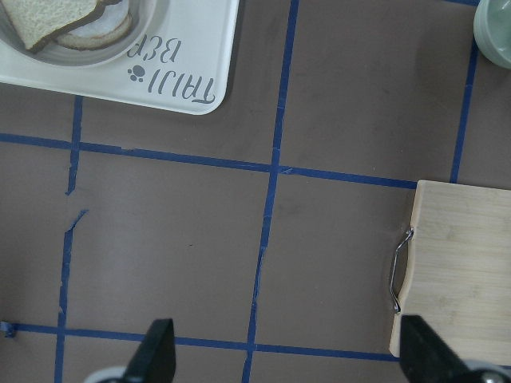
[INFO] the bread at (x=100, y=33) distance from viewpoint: 42.6 centimeters
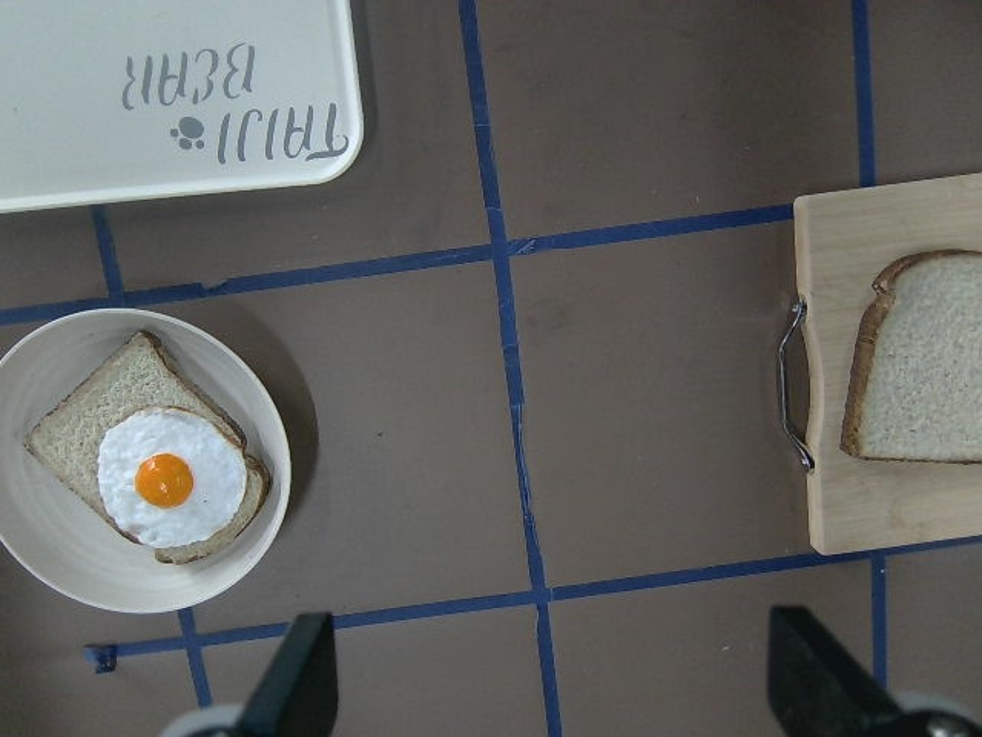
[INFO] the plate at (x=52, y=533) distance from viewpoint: 47.2 centimeters
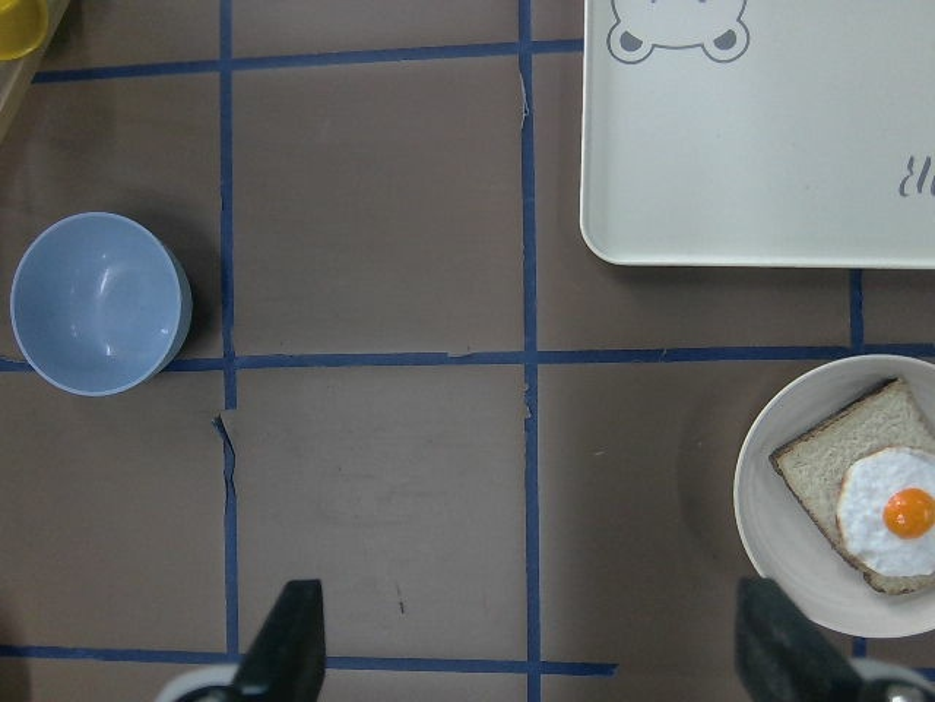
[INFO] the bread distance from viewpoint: 48.1 centimeters
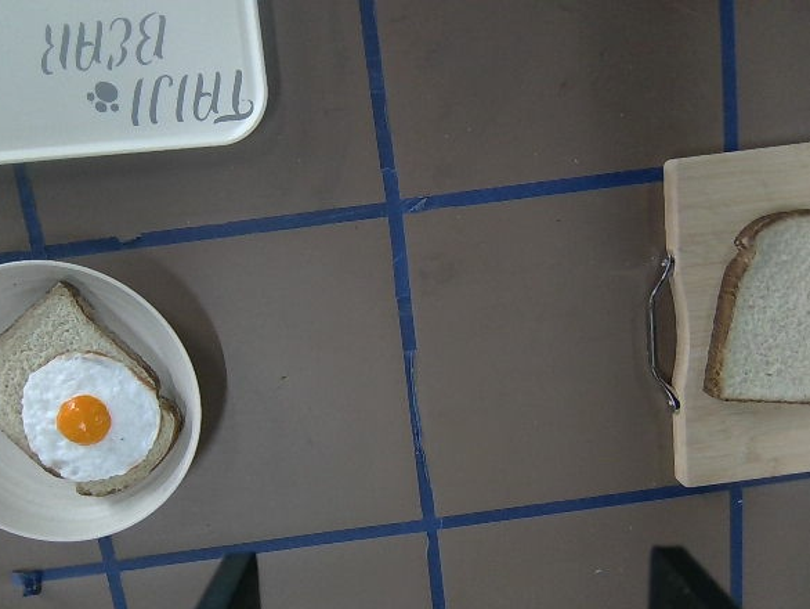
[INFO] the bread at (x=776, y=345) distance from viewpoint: 44.7 centimeters
